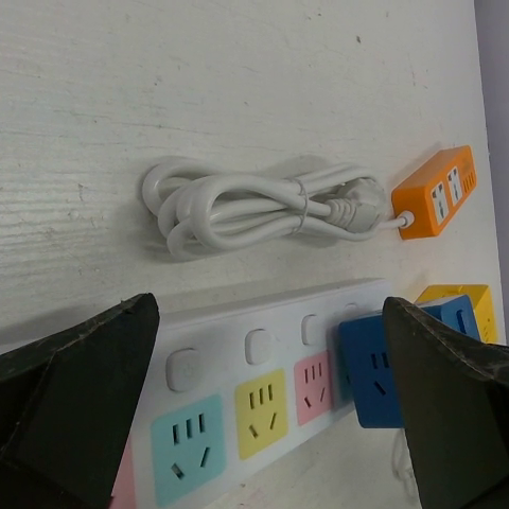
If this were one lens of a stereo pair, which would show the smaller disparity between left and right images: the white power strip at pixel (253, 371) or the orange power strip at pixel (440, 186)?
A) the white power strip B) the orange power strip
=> B) the orange power strip
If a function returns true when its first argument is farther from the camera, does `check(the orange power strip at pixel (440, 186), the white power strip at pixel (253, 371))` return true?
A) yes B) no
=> A) yes
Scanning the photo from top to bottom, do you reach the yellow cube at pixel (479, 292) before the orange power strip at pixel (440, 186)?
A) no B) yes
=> A) no
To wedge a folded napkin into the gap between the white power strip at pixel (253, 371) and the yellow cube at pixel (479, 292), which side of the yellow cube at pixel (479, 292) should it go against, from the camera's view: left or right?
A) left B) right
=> A) left
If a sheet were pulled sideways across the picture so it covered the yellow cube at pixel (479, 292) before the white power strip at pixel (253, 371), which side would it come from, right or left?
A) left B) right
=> B) right
